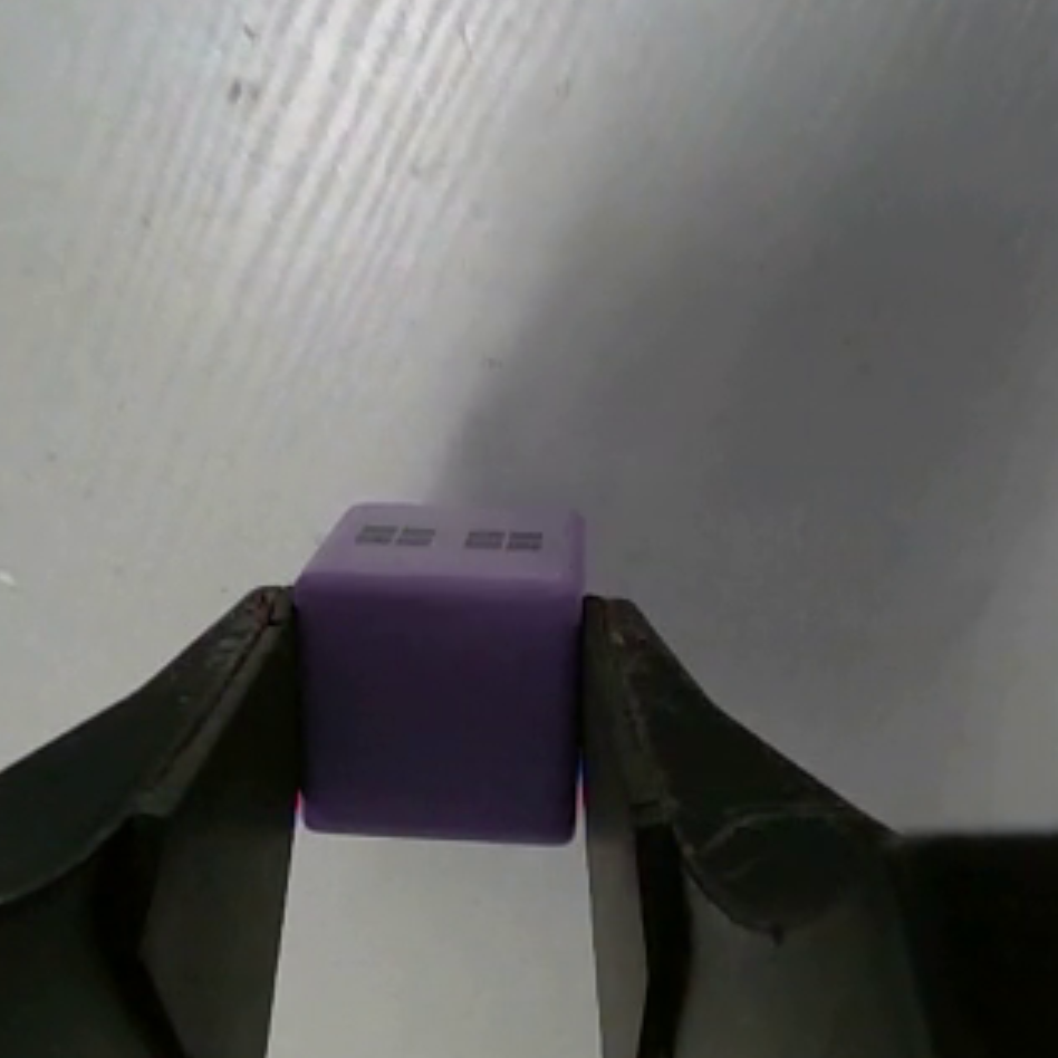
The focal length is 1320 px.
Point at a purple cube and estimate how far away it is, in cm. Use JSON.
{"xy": [440, 708], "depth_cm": 13.6}
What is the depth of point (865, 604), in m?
0.20
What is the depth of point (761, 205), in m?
0.18
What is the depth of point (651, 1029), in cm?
8.1
